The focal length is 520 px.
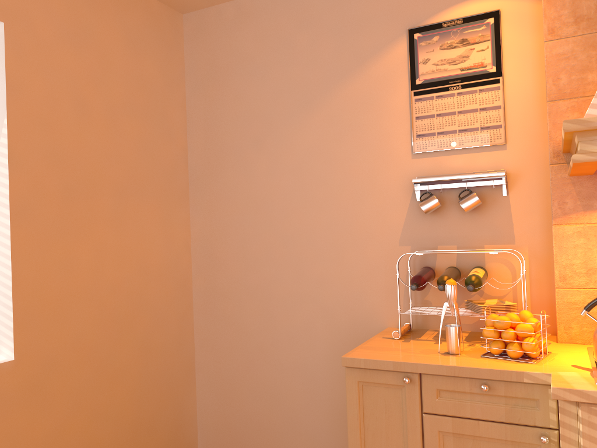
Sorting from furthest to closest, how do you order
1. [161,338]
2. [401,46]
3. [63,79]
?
[161,338] → [401,46] → [63,79]

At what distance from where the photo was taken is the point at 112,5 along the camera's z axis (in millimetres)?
2617

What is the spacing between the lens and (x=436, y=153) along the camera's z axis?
2.44 meters

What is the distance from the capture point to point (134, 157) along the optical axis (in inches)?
107

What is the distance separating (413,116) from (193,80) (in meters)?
1.36

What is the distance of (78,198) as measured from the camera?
7.81 feet

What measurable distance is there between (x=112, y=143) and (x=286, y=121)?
2.96 feet

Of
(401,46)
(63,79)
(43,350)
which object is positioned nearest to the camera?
(43,350)

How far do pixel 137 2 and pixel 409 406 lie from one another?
2.42 meters

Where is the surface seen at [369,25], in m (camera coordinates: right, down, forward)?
(0.35, -0.99, 2.59)

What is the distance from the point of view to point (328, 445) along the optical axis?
2.70 m

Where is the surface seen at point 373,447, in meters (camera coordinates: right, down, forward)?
(0.29, 0.85, 1.97)

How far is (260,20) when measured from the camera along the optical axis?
9.43 ft

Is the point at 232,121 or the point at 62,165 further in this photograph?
the point at 232,121

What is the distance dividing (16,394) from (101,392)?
1.46 feet

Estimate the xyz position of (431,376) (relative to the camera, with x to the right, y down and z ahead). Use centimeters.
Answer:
(48, 55, 187)

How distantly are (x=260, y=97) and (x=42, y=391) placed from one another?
5.90 feet

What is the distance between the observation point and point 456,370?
1.81 m

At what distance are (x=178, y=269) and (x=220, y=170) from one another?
62 cm

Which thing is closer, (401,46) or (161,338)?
(401,46)

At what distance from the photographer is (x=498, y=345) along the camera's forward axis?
1885mm

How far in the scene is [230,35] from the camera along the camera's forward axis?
9.72 feet
